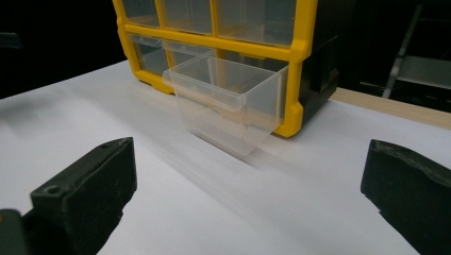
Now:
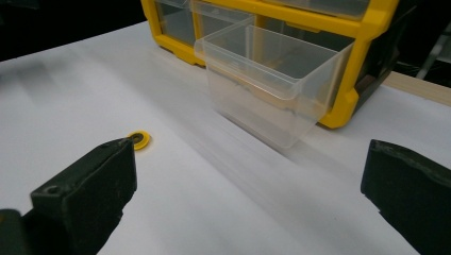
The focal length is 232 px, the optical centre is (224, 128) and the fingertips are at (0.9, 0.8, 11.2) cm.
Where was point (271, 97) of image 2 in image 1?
[226, 111]
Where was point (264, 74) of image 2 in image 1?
[217, 93]
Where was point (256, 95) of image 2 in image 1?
[223, 115]
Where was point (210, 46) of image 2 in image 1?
[175, 75]
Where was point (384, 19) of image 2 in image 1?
[305, 46]
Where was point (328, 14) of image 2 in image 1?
[268, 45]
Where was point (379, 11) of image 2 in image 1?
[300, 40]
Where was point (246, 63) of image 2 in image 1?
[203, 85]
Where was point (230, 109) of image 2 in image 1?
[199, 128]
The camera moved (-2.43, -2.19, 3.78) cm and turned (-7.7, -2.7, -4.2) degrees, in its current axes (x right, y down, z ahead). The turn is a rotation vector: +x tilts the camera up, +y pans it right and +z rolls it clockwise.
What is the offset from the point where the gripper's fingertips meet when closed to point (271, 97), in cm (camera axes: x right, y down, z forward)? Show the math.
Match in image 1: (226, 111)
Lens distortion: small
Without the rotation = (226, 111) rotated by (7.7, 2.7, 4.2) degrees = (240, 80)
Shift in x = 240 - 271 = -31 px
Pixels from centre = 240 - 224 = 16 px
Depth = (focal length * move right - pixels from centre * move ahead) / shift = (232 * (-2.43) - 16 * 3.78) / (-31) = (-563.76 - 60.48) / (-31) = -624.24 / (-31) = 20.1 cm
Right of the camera = (x - centre x) * depth / focal length = (271 - 224) * 20.1 / 232 = 4.1 cm
Down from the camera = (y - centre y) * depth / focal length = (97 - 128) * 20.1 / 232 = -2.7 cm
Offset = (right, down, depth) - fingertips = (4.1, -2.7, 20.1) - (0.9, 0.8, 11.2) = (3.2, -3.5, 8.9) cm
If I closed now, would that point be between the fingertips? no
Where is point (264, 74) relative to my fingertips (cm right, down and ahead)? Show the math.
Match in image 1: (217, 93)
Lens distortion: small
Without the rotation = (217, 93) rotated by (7.7, 2.7, 4.2) degrees = (232, 60)
Shift in x = 232 - 264 = -32 px
Pixels from centre = 232 - 224 = 8 px
Depth = (focal length * move right - pixels from centre * move ahead) / shift = (232 * (-2.43) - 8 * 3.78) / (-32) = (-563.76 - 30.24) / (-32) = -594 / (-32) = 18.6 cm
Right of the camera = (x - centre x) * depth / focal length = (264 - 224) * 18.6 / 232 = 3.2 cm
Down from the camera = (y - centre y) * depth / focal length = (74 - 128) * 18.6 / 232 = -4.3 cm
Offset = (right, down, depth) - fingertips = (3.2, -4.3, 18.6) - (0.9, 0.8, 11.2) = (2.3, -5.1, 7.4) cm
If I closed now, would that point be between the fingertips? no
